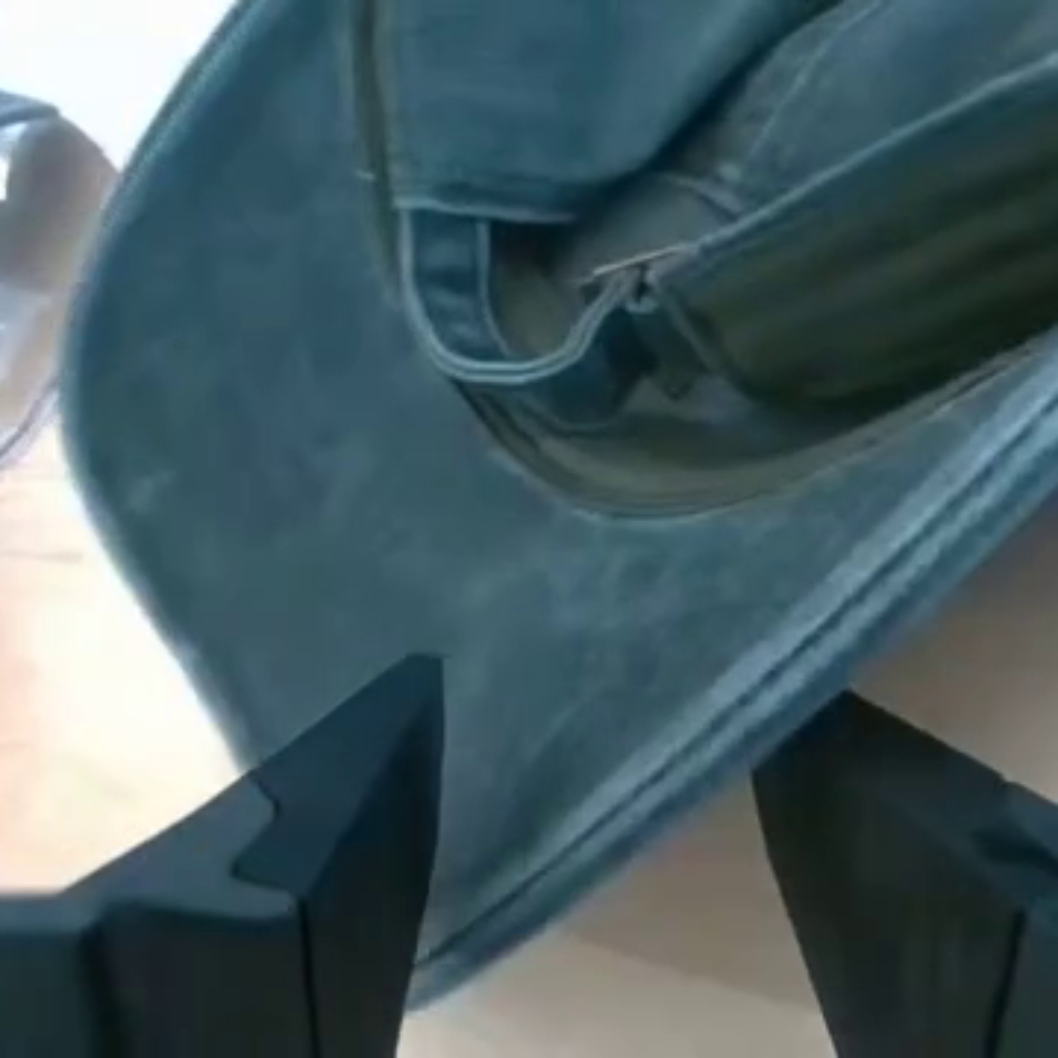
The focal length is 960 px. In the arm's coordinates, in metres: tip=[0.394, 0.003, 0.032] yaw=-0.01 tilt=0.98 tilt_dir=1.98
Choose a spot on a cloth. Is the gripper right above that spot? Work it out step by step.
Cloth: at (624, 318)
Going straight down, the gripper lands at: (725, 764)
Gap right in the image ≈ 0.002 m
Gap up in the image ≈ 0.059 m
Image right, in the arm's axes = (cos(yaw), sin(yaw)) = (cos(-0.01), sin(-0.01)) = (1.000, -0.010)
Image up, in the arm's axes = (-sin(yaw), cos(yaw)) = (0.010, 1.000)
Move = gap right × image right + gap up × image up = 0.002 × (1.000, -0.010) + 0.059 × (0.010, 1.000) = (0.003, 0.059) m
Target = tip + move = (0.394, 0.003) + (0.003, 0.059) = (0.397, 0.062) m
Distance to move = √(0.003² + 0.059²) = 0.059 m
Lined up (within 0.02 m)? 0.059 ≥ 0.02, so no
